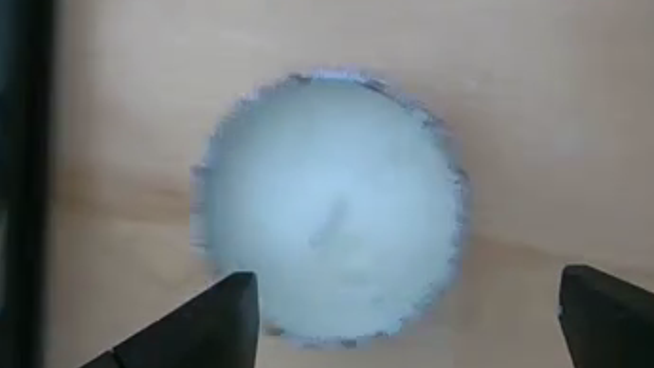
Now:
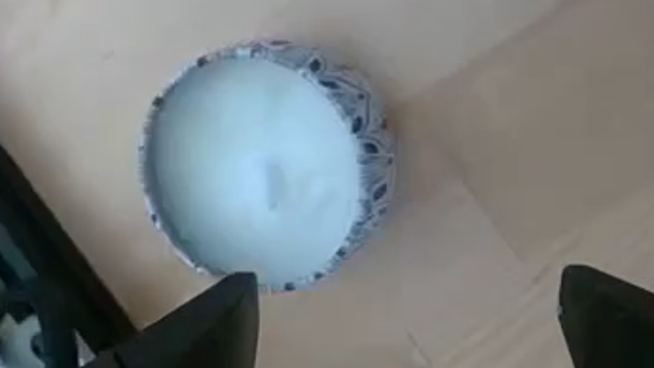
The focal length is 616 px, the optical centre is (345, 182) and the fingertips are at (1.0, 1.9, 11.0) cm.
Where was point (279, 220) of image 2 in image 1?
[310, 260]
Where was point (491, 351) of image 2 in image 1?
out of view
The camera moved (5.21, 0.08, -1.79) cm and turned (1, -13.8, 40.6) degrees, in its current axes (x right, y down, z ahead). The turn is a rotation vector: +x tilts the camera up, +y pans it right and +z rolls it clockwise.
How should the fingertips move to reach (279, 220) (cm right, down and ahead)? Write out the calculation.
Match in image 1: (310, 260)
Lens distortion: small
Without the rotation = (310, 260) rotated by (-1, 13.8, -40.6) degrees = (513, 225)
Parallax in x = 513 - 279 = 234 px
Pixels from centre = 513 - 345 = 168 px
Depth = (focal length * move right - pixels from centre * move ahead) / parallax = (616 * 5.21 - 168 * (-1.79)) / 234 = (3209.36 - (-300.72)) / 234 = 3510.08 / 234 = 15.0 cm
Right of the camera = (x - centre x) * depth / focal length = (279 - 345) * 15.0 / 616 = -1.6 cm
Down from the camera = (y - centre y) * depth / focal length = (220 - 182) * 15.0 / 616 = 0.9 cm
From the fingertips = (right, down, depth) - fingertips = (-1.6, 0.9, 15.0) - (1.0, 1.9, 11.0) = (-2.6, -1.0, 4.0) cm
If I closed now, would that point be between the fingertips? no
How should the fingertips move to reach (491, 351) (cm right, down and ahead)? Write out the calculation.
Match in image 1: out of view, so can't triangulate
Depth by eye ≈ 17.3 cm
Right of the camera = (x - centre x) * depth / focal length = (491 - 345) * 17.3 / 616 = 4.1 cm
Down from the camera = (y - centre y) * depth / focal length = (351 - 182) * 17.3 / 616 = 4.7 cm
From the fingertips = (right, down, depth) - fingertips = (4.1, 4.7, 17.3) - (1.0, 1.9, 11.0) = (3.1, 2.8, 6.3) cm
If I closed now, would that point be between the fingertips? no
